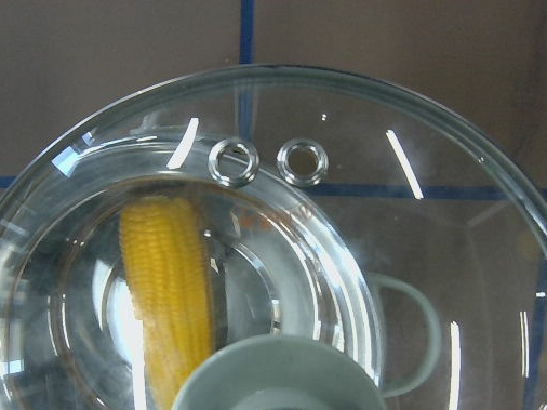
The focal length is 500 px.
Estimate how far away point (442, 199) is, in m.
0.34
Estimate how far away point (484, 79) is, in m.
0.39
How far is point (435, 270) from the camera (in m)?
0.39
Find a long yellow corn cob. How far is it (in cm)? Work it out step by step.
Position in the image: (163, 251)
Endpoints: (136, 312), (209, 297)
Size in the image = √((209 − 136)² + (312 − 297)²) = 75 px
True size ≈ 4.1 cm
Distance = focal length × true size ÷ size in the image = 500 × 4.1 ÷ 75 = 27.3 cm
